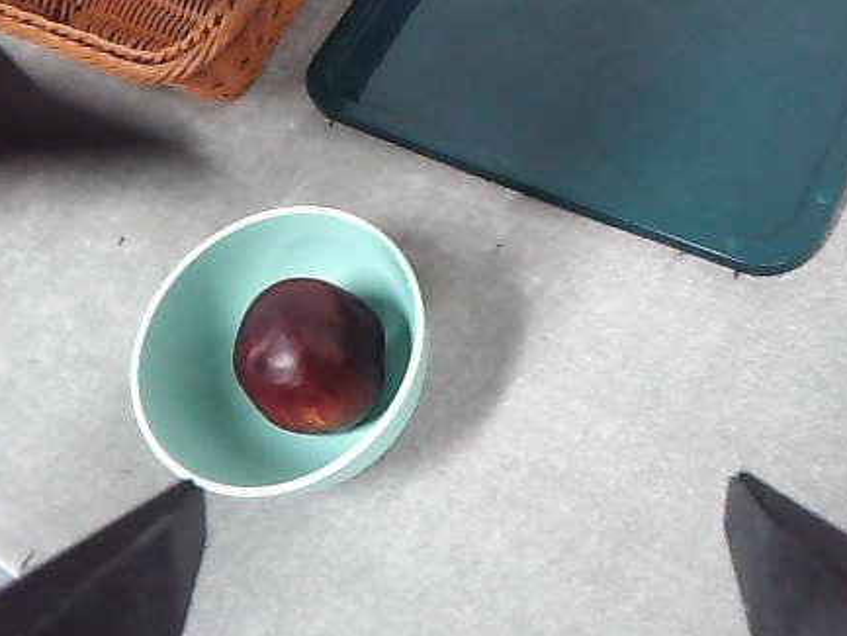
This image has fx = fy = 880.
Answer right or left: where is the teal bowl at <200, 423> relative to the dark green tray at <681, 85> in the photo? Left.
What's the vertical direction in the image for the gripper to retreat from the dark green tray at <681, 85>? Down.
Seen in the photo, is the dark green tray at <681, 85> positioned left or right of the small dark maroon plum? Right.
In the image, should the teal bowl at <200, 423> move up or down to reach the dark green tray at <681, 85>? Up.
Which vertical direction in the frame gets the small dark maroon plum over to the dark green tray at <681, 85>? Up.
